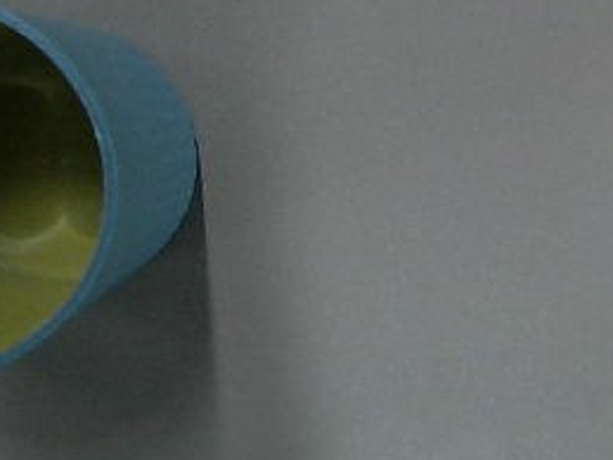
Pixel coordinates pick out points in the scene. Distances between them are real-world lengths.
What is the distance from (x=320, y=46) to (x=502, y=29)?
5.3 centimetres

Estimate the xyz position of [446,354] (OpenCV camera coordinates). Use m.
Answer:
(0.041, 0.037, 0.324)

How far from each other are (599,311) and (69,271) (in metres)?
0.15

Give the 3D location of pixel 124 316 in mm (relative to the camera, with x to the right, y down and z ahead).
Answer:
(-52, 25, 332)

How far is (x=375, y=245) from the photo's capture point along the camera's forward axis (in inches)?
12.68

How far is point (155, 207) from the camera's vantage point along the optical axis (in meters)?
0.28

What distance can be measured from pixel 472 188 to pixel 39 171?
124 mm

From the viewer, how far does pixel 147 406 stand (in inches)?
13.15

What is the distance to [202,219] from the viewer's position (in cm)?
32.6

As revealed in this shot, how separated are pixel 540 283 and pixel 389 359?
0.05 m

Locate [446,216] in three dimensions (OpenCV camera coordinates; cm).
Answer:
(4.1, -0.4, 31.9)

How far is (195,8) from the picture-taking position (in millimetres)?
320

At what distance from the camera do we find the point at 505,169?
31.6cm

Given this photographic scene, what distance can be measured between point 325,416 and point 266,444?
1.9 centimetres

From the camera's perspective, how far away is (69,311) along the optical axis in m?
0.25

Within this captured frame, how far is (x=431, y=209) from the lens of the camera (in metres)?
0.32

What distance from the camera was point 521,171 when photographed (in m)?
0.32

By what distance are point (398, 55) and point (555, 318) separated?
0.09 metres
